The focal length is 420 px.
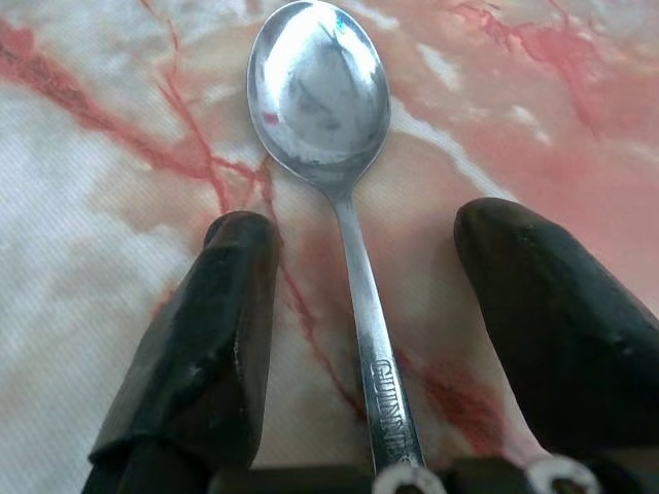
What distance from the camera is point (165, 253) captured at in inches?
4.16

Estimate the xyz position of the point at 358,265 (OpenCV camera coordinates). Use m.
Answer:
(0.007, 0.006, 0.104)

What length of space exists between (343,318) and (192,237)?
4.4 centimetres

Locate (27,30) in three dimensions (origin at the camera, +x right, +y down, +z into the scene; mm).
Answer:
(-108, -74, 151)

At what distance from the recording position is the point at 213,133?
0.13m

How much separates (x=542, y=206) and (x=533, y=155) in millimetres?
18

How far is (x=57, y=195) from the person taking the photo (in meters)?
0.12

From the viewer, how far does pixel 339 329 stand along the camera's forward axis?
0.10 m

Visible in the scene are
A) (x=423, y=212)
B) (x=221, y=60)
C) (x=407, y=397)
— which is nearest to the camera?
(x=407, y=397)

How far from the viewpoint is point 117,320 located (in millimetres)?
96

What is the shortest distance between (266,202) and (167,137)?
39 millimetres

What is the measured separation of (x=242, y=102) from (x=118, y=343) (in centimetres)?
8.0

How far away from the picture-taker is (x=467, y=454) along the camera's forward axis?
0.09 meters

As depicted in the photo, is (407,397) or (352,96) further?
(352,96)

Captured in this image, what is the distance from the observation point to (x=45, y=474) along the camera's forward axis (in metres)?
0.08

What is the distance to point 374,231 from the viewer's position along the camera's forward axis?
0.359ft

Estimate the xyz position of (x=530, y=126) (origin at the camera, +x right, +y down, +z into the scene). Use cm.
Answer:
(6.3, -3.5, 13.1)

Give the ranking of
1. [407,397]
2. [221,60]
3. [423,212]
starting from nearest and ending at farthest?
[407,397] < [423,212] < [221,60]

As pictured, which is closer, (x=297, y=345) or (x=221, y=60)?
(x=297, y=345)

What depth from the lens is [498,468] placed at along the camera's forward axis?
0.172 feet

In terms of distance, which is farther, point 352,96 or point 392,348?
point 352,96

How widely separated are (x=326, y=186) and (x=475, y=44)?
0.274 feet

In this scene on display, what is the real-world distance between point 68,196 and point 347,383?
0.09 meters
